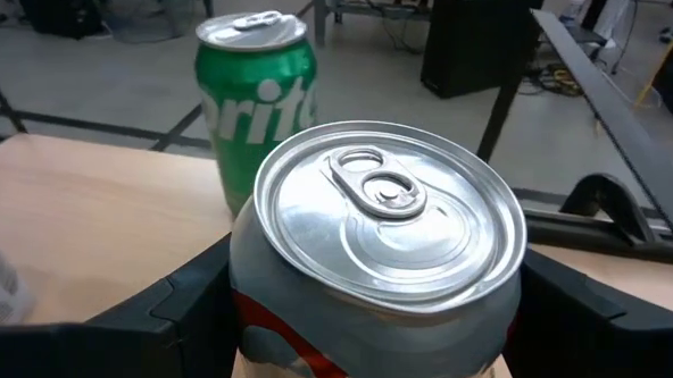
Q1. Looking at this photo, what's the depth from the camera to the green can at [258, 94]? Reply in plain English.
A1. 0.6 ft.

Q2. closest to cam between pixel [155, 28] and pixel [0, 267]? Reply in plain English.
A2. That's pixel [0, 267].

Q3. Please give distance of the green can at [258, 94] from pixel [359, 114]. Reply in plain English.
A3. Around 6.2 ft.

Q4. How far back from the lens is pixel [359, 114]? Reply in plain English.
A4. 6.6 ft.

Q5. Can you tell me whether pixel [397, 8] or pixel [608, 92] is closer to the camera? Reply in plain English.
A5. Pixel [608, 92] is closer to the camera.

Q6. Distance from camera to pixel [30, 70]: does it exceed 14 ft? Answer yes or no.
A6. No.

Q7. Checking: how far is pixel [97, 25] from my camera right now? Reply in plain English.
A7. Roughly 9.1 ft from the viewpoint.

